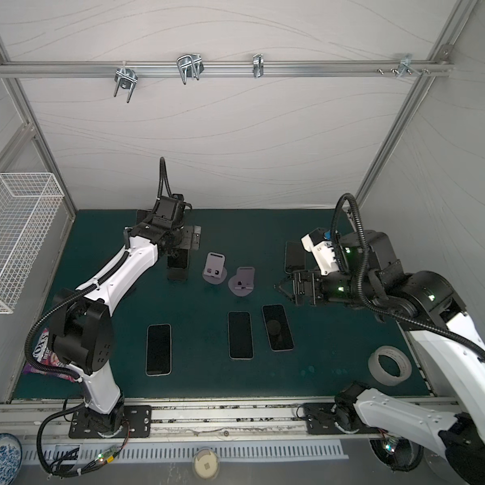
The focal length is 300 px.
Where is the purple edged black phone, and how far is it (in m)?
(278, 323), 0.950 m
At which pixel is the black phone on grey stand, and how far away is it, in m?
(240, 324), 0.935 m
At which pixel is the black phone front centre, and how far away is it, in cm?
(159, 363), 84.6 cm
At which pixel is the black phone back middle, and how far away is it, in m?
(176, 260), 1.009 m
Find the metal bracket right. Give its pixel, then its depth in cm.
(405, 64), 78.5 cm
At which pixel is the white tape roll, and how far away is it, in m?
(374, 366), 0.813 m
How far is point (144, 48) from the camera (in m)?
0.795
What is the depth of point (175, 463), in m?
0.700
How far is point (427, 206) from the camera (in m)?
0.882
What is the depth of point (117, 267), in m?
0.540
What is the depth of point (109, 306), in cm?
46.8
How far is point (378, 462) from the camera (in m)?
0.702
